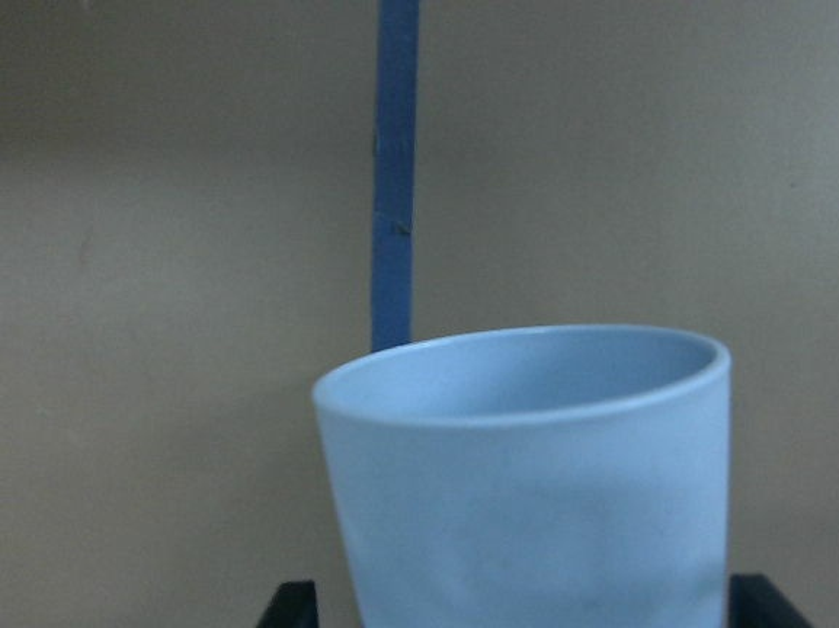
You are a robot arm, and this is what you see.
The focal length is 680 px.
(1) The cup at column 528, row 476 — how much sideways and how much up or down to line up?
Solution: 0.1 cm to the right, then 3.4 cm up.
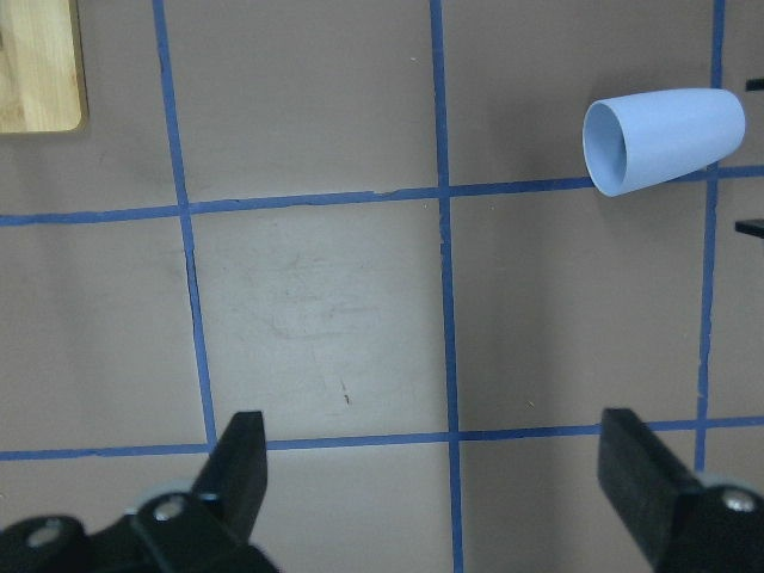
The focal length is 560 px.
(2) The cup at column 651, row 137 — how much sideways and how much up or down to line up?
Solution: 17.8 cm to the right, then 9.3 cm up.
